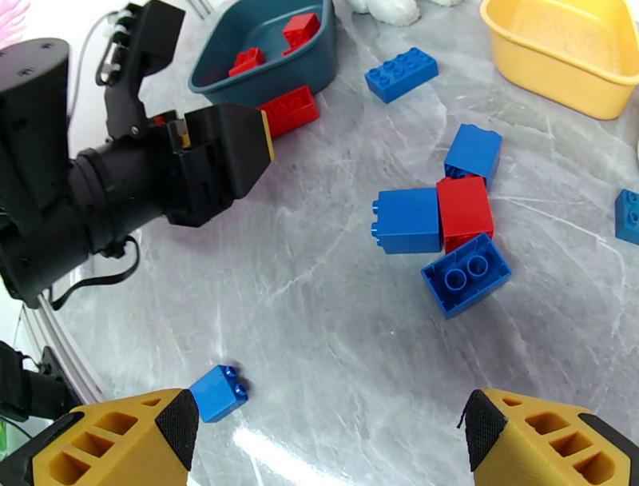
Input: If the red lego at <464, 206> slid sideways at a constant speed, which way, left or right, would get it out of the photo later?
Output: Left.
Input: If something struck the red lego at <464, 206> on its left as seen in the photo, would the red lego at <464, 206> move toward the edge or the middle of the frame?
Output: The edge.
